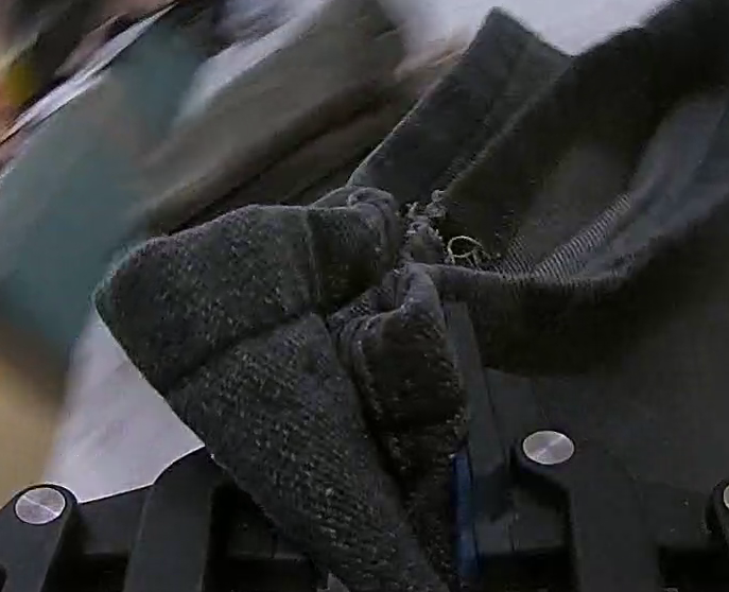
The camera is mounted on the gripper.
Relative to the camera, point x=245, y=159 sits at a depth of 20.7 in.
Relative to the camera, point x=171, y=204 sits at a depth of 21.9 in.
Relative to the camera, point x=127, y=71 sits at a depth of 40.7 in.
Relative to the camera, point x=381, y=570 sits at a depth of 3.0 in.
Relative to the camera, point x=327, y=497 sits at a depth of 3.0 in.
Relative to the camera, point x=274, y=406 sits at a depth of 3.1 in.
